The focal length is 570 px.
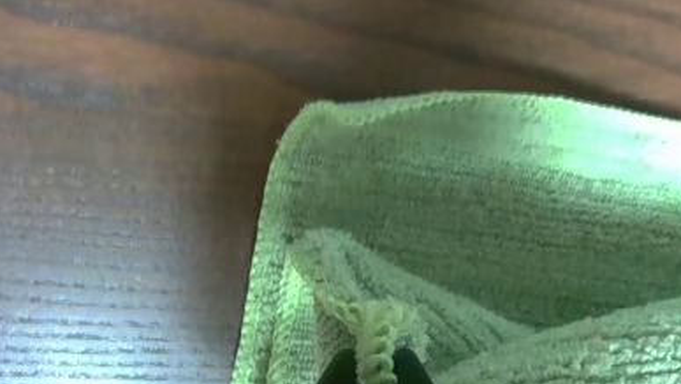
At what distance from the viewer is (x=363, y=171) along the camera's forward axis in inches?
5.61

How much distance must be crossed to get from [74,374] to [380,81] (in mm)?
106

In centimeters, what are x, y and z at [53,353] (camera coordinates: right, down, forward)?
(-6.9, 3.9, 14.1)

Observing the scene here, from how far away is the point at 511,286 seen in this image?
0.510 feet

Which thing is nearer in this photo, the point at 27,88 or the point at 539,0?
the point at 27,88

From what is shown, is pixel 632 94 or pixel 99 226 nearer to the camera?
pixel 99 226

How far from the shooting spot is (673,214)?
0.536 feet

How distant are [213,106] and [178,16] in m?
0.024

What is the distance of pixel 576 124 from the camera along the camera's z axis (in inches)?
6.06

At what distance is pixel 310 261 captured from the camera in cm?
13.5

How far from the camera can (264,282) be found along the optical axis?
0.143 m

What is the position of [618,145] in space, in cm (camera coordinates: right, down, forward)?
(7.9, -1.3, 15.8)

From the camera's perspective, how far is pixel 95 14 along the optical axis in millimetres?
140

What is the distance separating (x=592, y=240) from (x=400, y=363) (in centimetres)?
9.7

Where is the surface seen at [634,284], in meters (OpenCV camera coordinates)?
(0.085, 0.027, 0.162)

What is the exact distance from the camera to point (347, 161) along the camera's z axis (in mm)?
141

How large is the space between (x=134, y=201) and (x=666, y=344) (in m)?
0.132

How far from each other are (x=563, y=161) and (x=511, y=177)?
0.017m

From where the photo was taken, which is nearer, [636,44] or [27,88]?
[27,88]

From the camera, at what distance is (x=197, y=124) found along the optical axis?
0.145 m

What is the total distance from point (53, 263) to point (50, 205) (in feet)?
0.046
